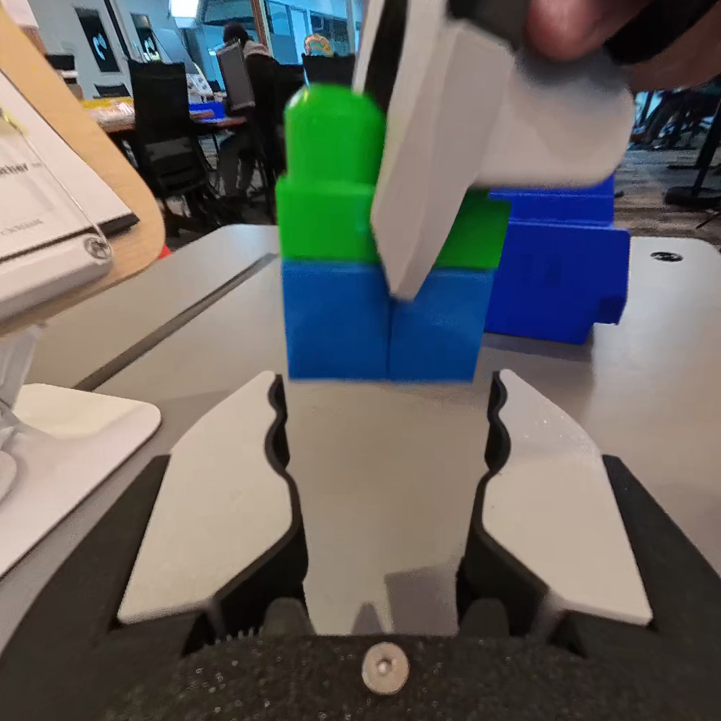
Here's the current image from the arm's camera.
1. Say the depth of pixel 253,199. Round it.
That's 158 in.
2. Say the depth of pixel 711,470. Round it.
That's 8 in.
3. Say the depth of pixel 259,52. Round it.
That's 124 in.
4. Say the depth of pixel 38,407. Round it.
That's 13 in.
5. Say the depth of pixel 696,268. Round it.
That's 17 in.
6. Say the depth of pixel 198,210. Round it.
That's 124 in.
